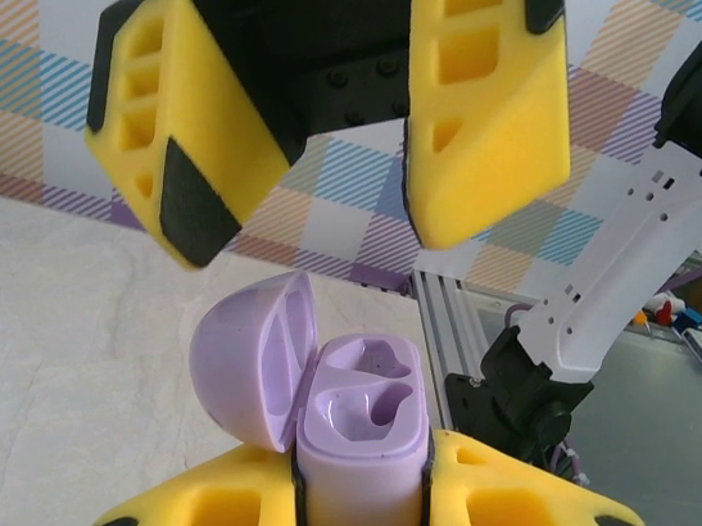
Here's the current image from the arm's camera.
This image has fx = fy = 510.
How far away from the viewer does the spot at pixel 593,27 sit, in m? 0.589 m.
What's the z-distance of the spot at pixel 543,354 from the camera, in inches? 16.1 in.
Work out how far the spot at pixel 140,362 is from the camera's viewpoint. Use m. 0.478 m.
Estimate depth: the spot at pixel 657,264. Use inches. 13.8 in.
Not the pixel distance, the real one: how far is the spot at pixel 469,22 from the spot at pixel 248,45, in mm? 76 mm.
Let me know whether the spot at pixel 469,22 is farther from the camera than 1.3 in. Yes.
